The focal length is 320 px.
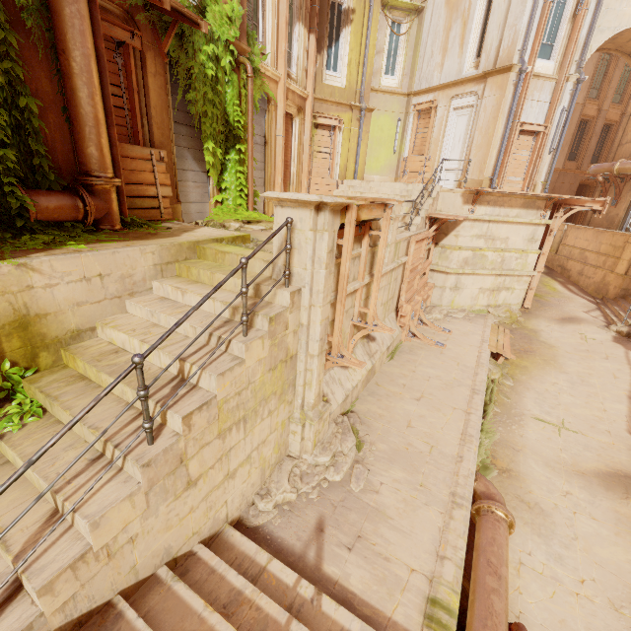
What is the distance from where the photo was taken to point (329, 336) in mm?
5547

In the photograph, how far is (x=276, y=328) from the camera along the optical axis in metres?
4.35

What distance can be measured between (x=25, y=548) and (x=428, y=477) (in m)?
5.51

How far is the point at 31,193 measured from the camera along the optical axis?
4.85m

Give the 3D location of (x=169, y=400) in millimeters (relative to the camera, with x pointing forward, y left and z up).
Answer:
(3195, 1483, -864)

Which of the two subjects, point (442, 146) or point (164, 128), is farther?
point (442, 146)

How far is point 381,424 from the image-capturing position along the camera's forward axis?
6.93 meters

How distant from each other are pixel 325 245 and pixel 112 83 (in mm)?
6017

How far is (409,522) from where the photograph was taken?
4910mm

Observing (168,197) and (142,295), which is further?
(168,197)

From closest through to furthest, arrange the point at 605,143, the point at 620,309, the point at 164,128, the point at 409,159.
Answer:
the point at 164,128 < the point at 620,309 < the point at 409,159 < the point at 605,143

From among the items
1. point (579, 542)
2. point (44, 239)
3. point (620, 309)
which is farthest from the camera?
point (620, 309)

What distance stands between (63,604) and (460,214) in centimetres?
1405

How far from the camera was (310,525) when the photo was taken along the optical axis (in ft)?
15.6

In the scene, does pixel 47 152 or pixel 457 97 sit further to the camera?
pixel 457 97

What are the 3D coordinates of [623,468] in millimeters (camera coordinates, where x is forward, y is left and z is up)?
(7551, -7374, -3669)

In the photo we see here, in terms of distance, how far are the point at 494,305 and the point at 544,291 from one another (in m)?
4.60

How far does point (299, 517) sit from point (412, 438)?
2.93 meters

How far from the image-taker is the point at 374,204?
560cm

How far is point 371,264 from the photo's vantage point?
7.48 m

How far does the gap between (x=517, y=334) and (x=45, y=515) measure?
568 inches

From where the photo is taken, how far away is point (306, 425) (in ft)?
18.0

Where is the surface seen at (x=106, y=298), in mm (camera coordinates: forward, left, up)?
(4621, 3054, 253)
